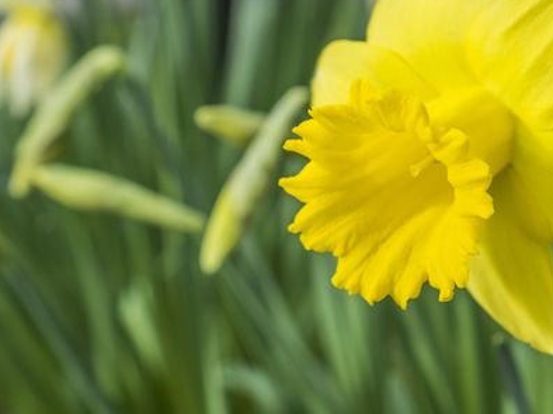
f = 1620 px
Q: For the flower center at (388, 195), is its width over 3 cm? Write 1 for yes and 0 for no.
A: 1
